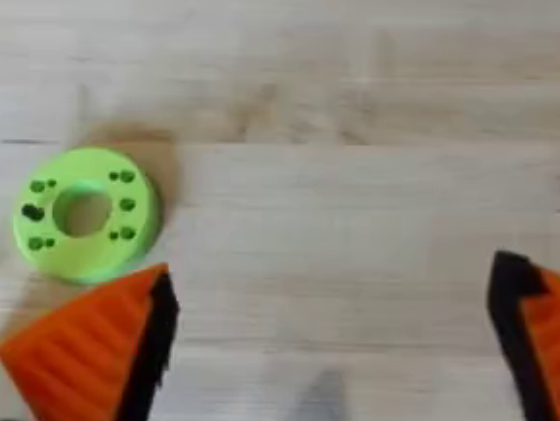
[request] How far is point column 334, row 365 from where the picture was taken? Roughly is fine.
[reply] 42 cm
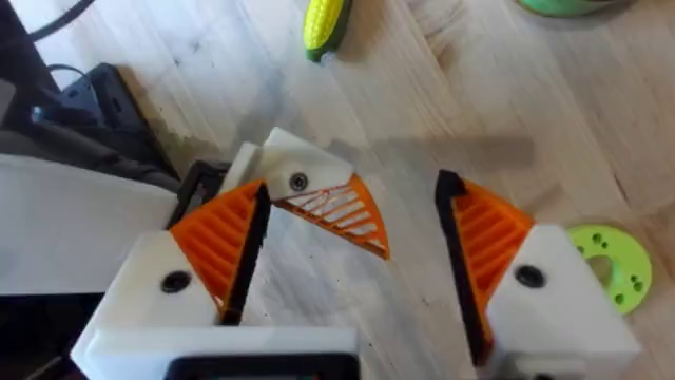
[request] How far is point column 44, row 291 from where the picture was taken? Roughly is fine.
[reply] 17 cm
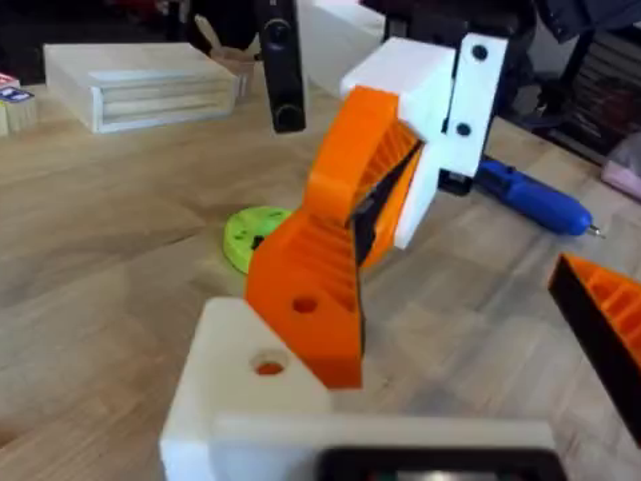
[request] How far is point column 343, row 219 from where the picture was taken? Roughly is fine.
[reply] 18 cm
